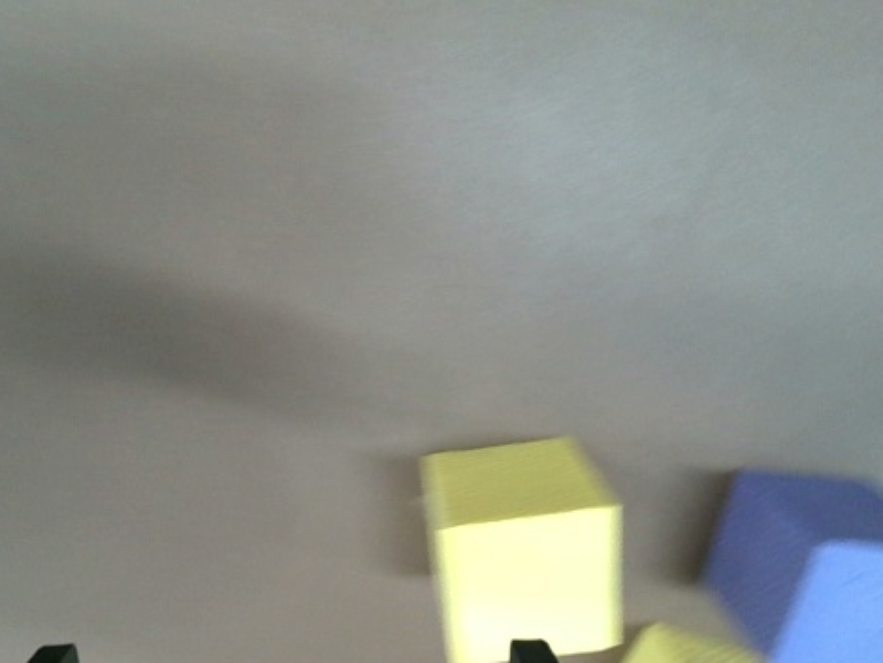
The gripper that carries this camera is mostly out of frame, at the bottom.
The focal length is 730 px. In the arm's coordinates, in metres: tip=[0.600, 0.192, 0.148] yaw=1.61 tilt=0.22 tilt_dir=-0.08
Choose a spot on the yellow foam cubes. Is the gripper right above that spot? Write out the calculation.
Yellow foam cubes: pixel (522, 549)
Where the gripper would land: (323, 412)
Error right in the picture ≈ 0.073 m
Error up in the picture ≈ -0.031 m
Picture right, in the arm's axes = (cos(yaw), sin(yaw)) = (cos(1.61), sin(1.61)) = (-0.039, 0.999)
Picture up, in the arm's axes = (-sin(yaw), cos(yaw)) = (-0.999, -0.039)
Move = error right * picture right + error up * picture up = 0.073 * (-0.039, 0.999) + (-0.031) * (-0.999, -0.039) = (0.028, 0.074) m
New position = tip + move = (0.600, 0.192) + (0.028, 0.074) = (0.628, 0.266) m
Distance to move = sqrt(0.028^2 + 0.074^2) = 0.079 m
Lined up (within 0.02 m)? 0.079 >= 0.02, so no
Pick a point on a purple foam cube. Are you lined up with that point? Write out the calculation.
Purple foam cube: pixel (831, 575)
Where the gripper would land: (323, 412)
Error right in the picture ≈ 0.191 m
Error up in the picture ≈ -0.047 m
Picture right, in the arm's axes = (cos(yaw), sin(yaw)) = (cos(1.61), sin(1.61)) = (-0.039, 0.999)
Picture up, in the arm's axes = (-sin(yaw), cos(yaw)) = (-0.999, -0.039)
Move = error right * picture right + error up * picture up = 0.191 * (-0.039, 0.999) + (-0.047) * (-0.999, -0.039) = (0.040, 0.193) m
New position = tip + move = (0.600, 0.192) + (0.040, 0.193) = (0.640, 0.385) m
Distance to move = sqrt(0.040^2 + 0.193^2) = 0.197 m
Lined up (within 0.02 m)? 0.197 >= 0.02, so no
